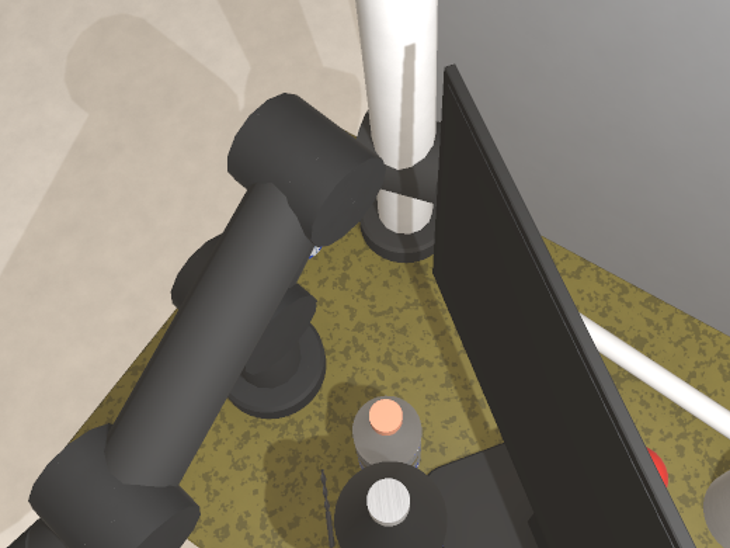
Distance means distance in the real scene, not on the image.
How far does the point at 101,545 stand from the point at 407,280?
18.79 inches

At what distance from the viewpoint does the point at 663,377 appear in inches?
36.53

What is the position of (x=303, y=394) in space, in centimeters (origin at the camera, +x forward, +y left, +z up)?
(93.0, 6.5, -12.8)

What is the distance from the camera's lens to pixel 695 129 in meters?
1.04

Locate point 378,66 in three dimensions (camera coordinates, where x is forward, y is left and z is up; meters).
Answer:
(0.709, -0.011, 0.171)

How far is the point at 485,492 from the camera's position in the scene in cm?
90.3

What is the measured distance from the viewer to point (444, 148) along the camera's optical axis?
2.163 feet

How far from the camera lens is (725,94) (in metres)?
0.96

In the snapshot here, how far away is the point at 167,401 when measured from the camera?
2.231ft

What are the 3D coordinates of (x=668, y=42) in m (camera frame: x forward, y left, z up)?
(0.946, -0.338, 0.257)

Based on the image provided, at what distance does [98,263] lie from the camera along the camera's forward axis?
70.78 inches

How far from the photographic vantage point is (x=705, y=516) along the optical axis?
34.99 inches

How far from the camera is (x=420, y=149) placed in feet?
2.76
